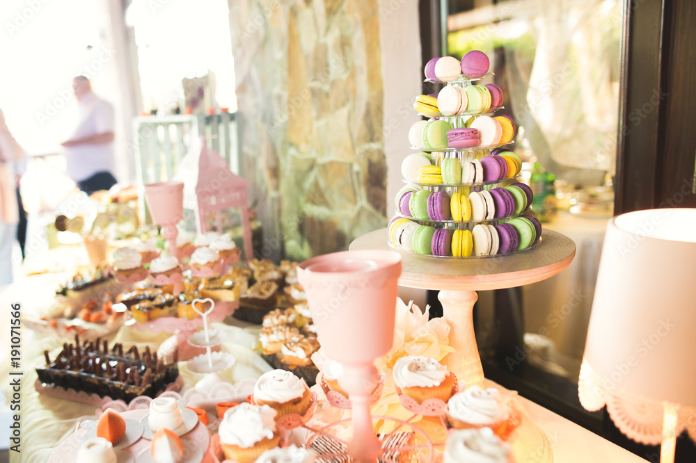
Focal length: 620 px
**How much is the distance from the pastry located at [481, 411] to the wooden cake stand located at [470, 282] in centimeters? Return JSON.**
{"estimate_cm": 17.8}

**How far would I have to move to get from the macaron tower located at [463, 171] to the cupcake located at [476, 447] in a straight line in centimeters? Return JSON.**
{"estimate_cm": 41.0}

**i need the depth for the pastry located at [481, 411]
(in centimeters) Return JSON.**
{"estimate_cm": 67.3}

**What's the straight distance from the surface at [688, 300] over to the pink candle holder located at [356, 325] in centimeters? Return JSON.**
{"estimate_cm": 32.3}

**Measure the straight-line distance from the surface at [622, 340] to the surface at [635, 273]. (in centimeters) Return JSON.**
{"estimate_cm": 7.3}

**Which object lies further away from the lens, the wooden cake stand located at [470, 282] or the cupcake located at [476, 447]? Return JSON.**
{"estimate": "wooden cake stand"}

